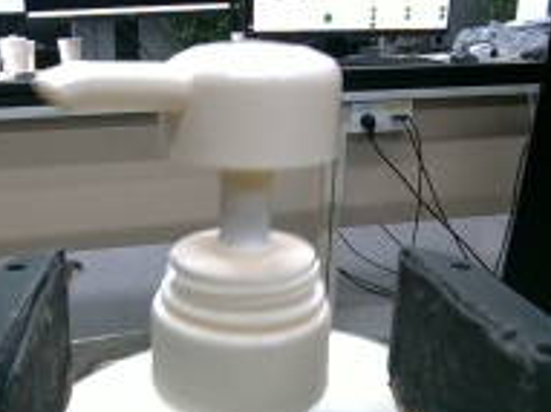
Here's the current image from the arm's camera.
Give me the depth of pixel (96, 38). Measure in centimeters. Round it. The camera sees pixel (96, 38) at a depth of 189 cm.
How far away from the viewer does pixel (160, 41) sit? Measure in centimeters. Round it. The range from the camera to pixel (160, 41) is 204 cm.
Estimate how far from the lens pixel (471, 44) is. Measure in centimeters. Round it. The depth of pixel (471, 44) is 195 cm.
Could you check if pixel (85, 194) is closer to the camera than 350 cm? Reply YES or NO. YES.
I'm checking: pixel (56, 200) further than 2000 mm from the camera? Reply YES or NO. NO.
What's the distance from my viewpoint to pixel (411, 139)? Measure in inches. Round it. The depth of pixel (411, 139) is 67 in.
